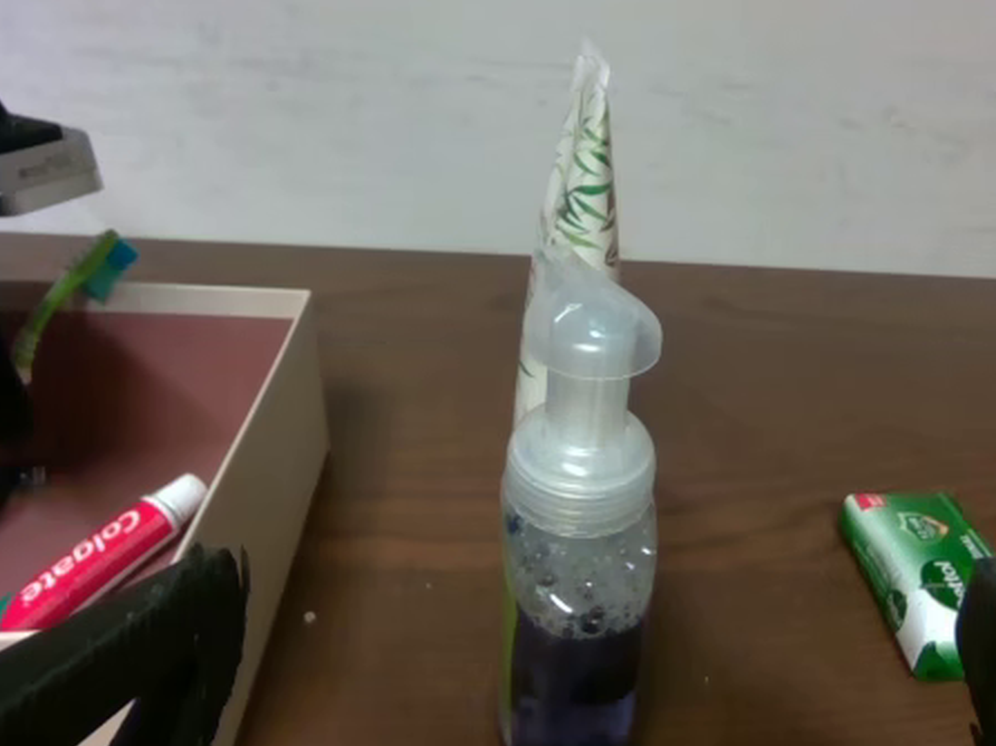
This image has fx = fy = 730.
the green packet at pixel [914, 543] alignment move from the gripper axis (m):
0.14 to the right, 0.14 down
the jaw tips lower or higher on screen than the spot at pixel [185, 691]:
higher
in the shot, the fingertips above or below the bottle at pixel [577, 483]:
below
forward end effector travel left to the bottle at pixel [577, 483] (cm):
8
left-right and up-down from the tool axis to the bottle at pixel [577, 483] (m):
0.01 to the left, 0.04 down
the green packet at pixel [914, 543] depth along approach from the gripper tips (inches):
7
